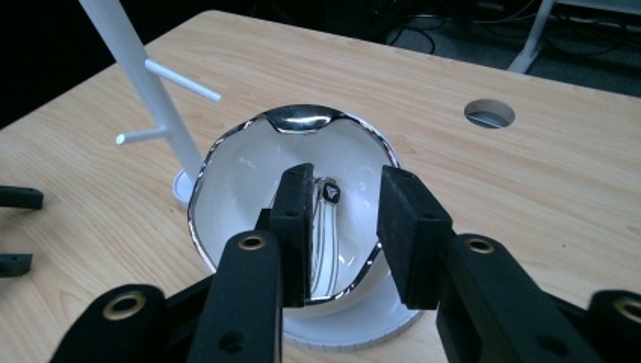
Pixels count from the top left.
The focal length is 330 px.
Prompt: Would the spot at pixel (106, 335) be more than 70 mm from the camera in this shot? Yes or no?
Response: No.

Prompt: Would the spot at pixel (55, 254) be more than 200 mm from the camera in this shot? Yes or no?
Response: Yes.

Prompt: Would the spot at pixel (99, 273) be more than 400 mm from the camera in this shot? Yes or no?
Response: No.

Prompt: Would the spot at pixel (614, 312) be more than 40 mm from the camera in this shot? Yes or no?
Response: Yes.

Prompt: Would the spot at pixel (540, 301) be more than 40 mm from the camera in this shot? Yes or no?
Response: Yes.

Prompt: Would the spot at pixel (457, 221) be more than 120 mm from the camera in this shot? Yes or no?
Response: Yes.

